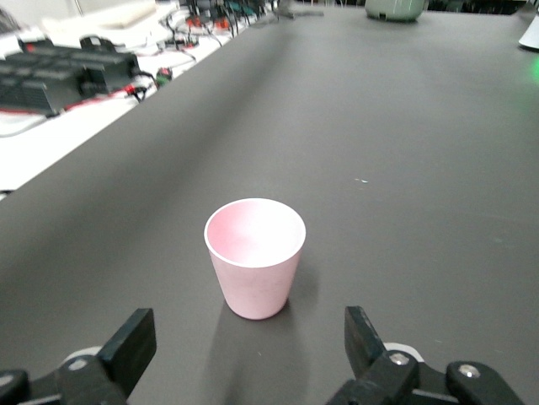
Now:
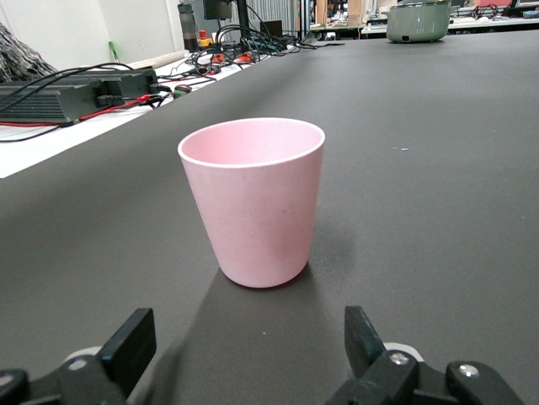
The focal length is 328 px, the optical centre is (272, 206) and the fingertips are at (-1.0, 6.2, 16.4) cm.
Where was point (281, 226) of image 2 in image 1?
[273, 290]
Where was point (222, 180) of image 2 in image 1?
[239, 271]
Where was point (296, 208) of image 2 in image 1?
[284, 281]
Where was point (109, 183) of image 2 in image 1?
[117, 205]
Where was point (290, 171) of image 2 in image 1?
[283, 265]
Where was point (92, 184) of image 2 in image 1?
[102, 205]
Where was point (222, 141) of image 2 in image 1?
[232, 224]
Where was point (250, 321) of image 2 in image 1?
[249, 345]
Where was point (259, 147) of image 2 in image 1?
[258, 231]
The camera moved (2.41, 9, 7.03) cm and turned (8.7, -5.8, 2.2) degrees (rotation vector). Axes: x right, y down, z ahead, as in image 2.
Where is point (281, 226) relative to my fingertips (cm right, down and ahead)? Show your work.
Same point in image 1: (273, 290)
Lens distortion: small
Without the rotation = (273, 290) rotated by (-8.7, 5.8, -2.2) degrees = (312, 346)
Parallax in y = 346 - 226 = 120 px
Pixels from centre = 346 - 206 = 140 px
Depth = (focal length × move down - pixels from centre × move ahead) / parallax = (328 × 9 - 140 × 7.03) / 120 = (2952 - 984.2) / 120 = 1967.8 / 120 = 16.4 cm
Right of the camera = (x - centre x) × depth / focal length = (281 - 272) × 16.4 / 328 = 0.4 cm
Down from the camera = (y - centre y) × depth / focal length = (226 - 206) × 16.4 / 328 = 1.0 cm
Offset = (right, down, depth) - fingertips = (0.4, 1.0, 16.4) - (-1.0, 6.2, 16.4) = (1.4, -5.2, 0.0) cm
Between the fingers? no
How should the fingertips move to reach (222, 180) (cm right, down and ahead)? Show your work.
Same point in image 1: (239, 271)
Lens distortion: small
Without the rotation = (239, 271) rotated by (-8.7, 5.8, -2.2) degrees = (275, 325)
Parallax in y = 325 - 180 = 145 px
Pixels from centre = 325 - 206 = 119 px
Depth = (focal length × move down - pixels from centre × move ahead) / parallax = (328 × 9 - 119 × 7.03) / 145 = (2952 - 836.57) / 145 = 2115.43 / 145 = 14.6 cm
Right of the camera = (x - centre x) × depth / focal length = (222 - 272) × 14.6 / 328 = -2.2 cm
Down from the camera = (y - centre y) × depth / focal length = (180 - 206) × 14.6 / 328 = -1.2 cm
Offset = (right, down, depth) - fingertips = (-2.2, -1.2, 14.6) - (-1.0, 6.2, 16.4) = (-1.2, -7.4, -1.8) cm
Between the fingers? no
